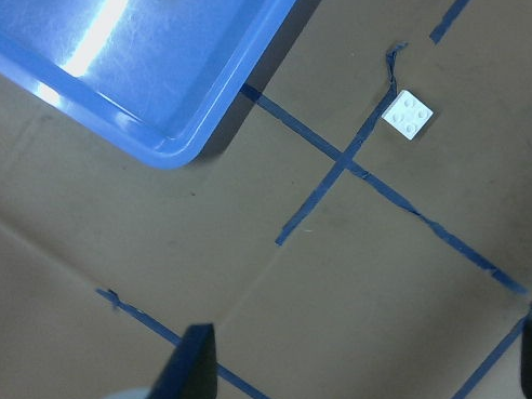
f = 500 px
Prompt: Where would you grab the blue tray @ x=133, y=7, its left or right side, to pull it out toward the nearest side edge of the image?
Response: Left.

Prompt: Seen through the back of a slide of this image, which side holds the white block @ x=407, y=114, right or left?
Response: Left.

